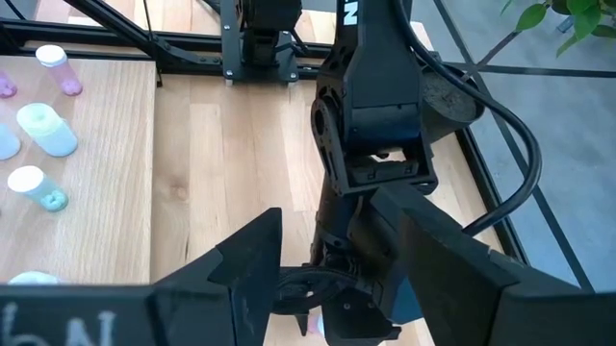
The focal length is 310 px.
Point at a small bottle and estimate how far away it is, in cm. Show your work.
Position in the image: (43, 125)
Endpoints: (35, 140), (60, 117)
Size in the image = sqrt((60 - 35)^2 + (140 - 117)^2) = 34 px
Physical size ≈ 3.6 cm
Depth = focal length * physical size / size in the image = 310 * 3.6 / 34 = 32.8 cm
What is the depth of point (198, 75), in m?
0.518
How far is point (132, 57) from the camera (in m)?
0.475
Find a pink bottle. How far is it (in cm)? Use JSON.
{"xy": [7, 86], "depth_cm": 38.1}
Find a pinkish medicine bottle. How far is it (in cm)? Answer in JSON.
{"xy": [52, 58], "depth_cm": 35.1}
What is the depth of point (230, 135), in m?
0.482
